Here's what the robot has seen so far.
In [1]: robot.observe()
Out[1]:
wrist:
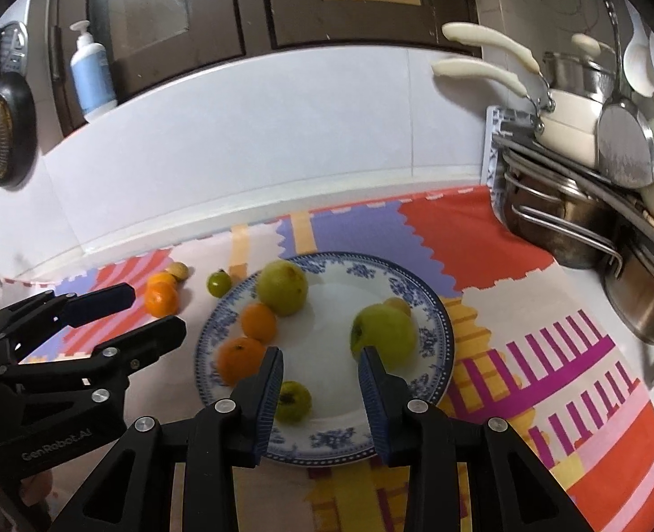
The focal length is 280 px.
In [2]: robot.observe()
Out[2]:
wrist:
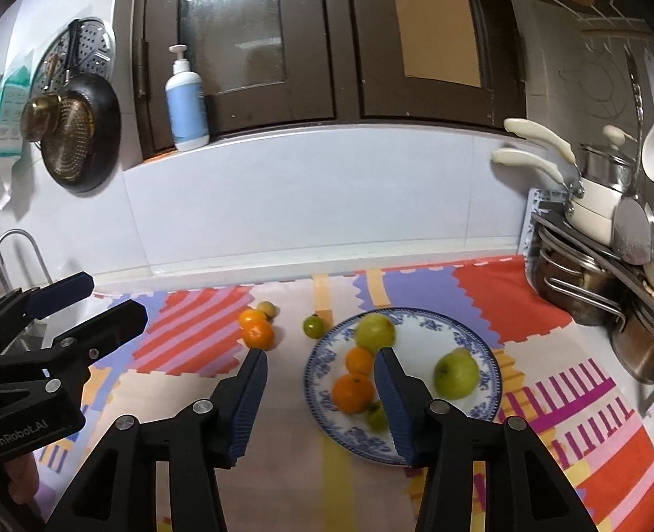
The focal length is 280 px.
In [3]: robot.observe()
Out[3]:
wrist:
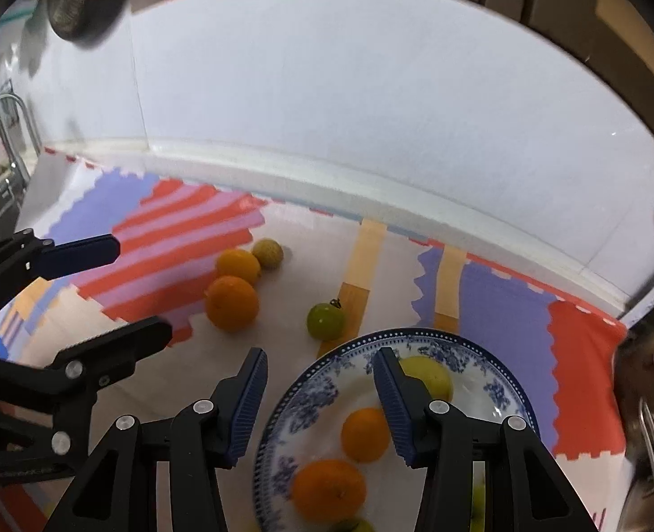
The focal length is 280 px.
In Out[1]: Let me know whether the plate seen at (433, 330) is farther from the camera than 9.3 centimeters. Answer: yep
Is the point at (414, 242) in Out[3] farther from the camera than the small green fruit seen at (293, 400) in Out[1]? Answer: yep
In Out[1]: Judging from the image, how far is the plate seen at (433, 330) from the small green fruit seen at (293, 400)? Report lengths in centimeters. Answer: 12.3
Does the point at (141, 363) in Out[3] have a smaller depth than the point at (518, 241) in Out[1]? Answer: yep
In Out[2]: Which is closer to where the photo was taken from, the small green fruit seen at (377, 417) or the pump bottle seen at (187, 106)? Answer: small green fruit
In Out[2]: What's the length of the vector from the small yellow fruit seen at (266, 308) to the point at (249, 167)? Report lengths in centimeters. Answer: 20.8
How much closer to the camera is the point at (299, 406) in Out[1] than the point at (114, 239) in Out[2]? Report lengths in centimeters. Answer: 24.6
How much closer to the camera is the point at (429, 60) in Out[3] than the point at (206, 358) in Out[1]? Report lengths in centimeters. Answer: 5.0
